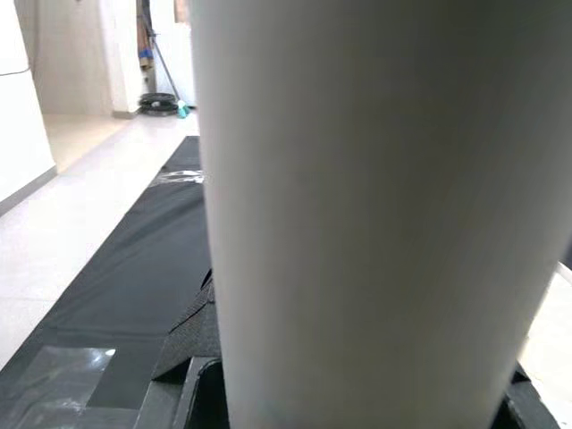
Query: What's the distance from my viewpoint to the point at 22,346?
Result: ~27.2 cm
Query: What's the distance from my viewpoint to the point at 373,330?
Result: ~5.2 cm
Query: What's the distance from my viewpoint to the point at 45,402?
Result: ~23.4 cm
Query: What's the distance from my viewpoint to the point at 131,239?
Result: ~40.1 cm
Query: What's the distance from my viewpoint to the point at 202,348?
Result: ~6.8 cm
